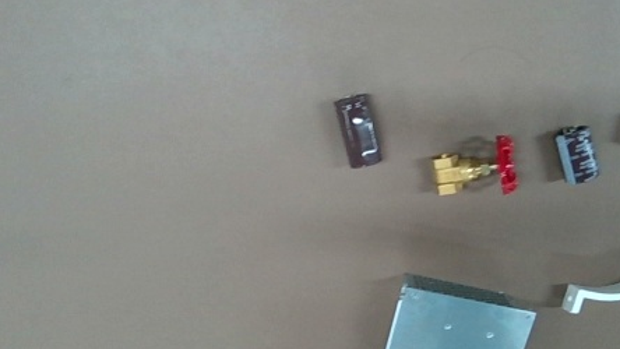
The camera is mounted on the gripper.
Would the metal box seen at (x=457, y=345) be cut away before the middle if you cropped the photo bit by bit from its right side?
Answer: yes
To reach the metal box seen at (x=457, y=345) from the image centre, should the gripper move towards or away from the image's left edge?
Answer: away from
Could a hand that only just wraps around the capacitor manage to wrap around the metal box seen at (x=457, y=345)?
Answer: no
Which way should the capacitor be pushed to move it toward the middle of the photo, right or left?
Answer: left
